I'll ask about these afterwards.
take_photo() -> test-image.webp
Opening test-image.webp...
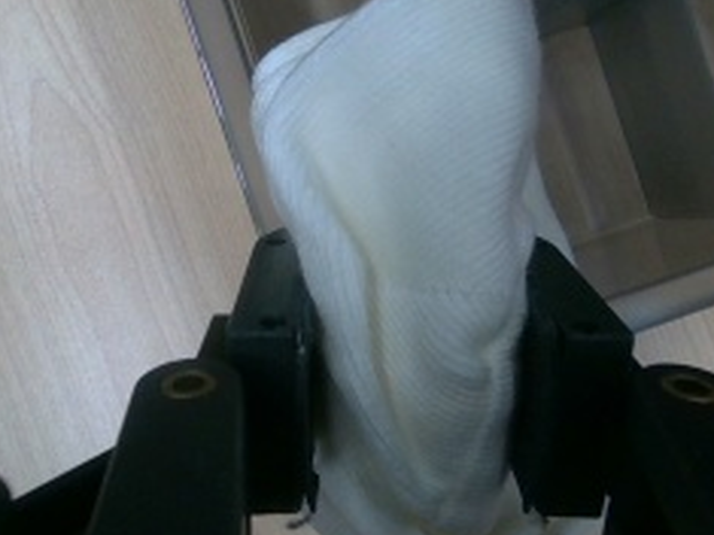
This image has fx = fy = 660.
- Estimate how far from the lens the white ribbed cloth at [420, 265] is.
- 0.082 m
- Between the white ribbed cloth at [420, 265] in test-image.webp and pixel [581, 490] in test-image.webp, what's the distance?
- 0.034 m
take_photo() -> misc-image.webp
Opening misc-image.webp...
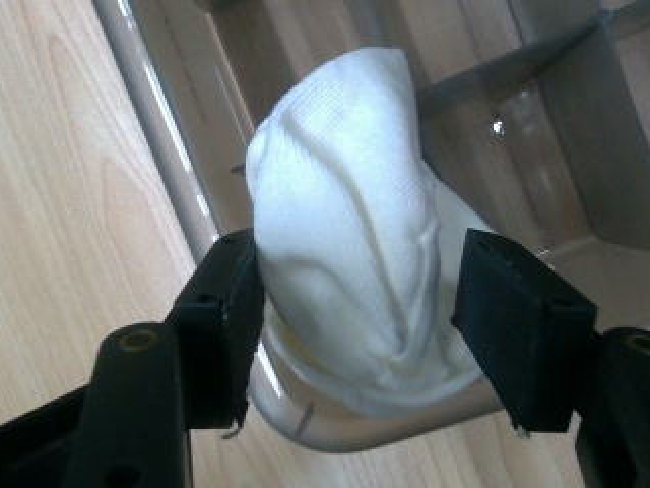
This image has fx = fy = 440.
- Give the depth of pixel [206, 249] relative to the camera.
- 0.104 m
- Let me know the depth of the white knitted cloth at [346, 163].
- 0.086 m
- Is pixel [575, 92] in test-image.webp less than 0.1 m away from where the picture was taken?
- No
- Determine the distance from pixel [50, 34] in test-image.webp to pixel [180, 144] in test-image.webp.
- 0.054 m
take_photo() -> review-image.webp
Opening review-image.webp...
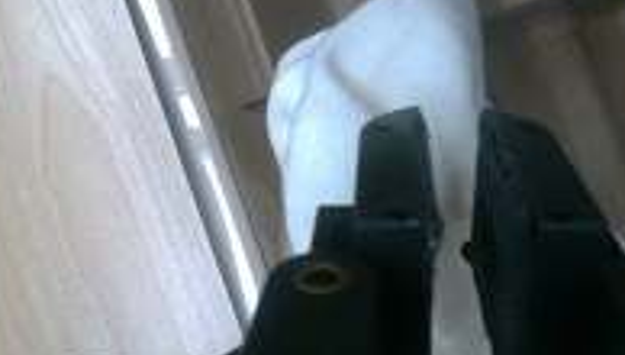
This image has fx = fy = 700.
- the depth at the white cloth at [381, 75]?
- 0.114 m
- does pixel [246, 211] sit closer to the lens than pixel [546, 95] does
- Yes
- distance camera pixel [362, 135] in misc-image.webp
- 0.086 m
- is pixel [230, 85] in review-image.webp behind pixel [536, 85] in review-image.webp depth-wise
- No
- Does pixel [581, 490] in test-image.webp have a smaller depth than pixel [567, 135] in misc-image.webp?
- Yes
